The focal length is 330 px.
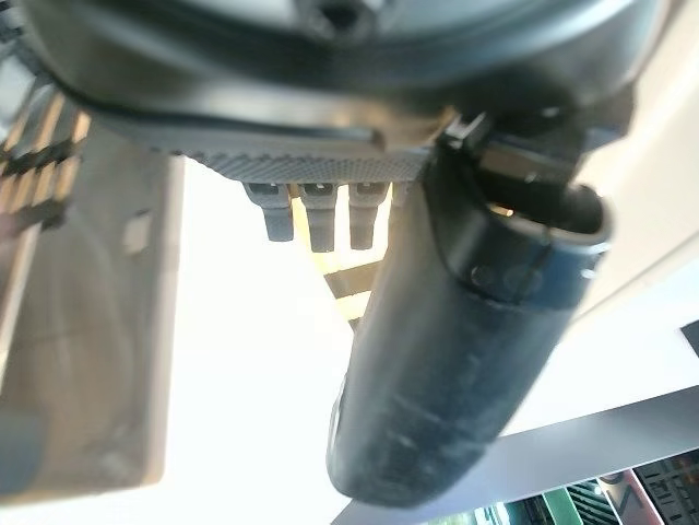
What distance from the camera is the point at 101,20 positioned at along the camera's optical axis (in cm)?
4.1

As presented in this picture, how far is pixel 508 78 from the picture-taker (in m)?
0.045

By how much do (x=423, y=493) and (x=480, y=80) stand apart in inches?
3.14

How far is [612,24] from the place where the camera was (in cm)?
4.0

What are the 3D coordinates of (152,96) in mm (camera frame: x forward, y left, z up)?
(49, 31, 27)

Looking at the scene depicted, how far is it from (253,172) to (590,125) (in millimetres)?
64

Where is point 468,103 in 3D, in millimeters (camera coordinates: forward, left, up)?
(48, -15, 25)

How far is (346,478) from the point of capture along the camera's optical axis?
0.082 meters

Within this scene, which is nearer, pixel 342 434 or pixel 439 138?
pixel 439 138

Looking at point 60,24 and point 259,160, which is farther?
point 259,160

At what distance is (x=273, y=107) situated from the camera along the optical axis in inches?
2.03

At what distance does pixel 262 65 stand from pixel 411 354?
0.049 meters

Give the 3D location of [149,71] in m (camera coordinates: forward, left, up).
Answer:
(0.046, 0.030, 0.029)

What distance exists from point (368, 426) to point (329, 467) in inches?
1.22

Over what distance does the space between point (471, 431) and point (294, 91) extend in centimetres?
6.4

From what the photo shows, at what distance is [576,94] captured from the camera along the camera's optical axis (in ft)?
0.148

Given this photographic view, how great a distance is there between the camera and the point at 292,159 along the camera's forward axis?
0.229ft

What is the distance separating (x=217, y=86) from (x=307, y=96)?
0.013 meters

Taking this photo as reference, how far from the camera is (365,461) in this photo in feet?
0.246

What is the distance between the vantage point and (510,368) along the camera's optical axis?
52 millimetres

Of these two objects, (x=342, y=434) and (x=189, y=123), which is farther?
(x=342, y=434)
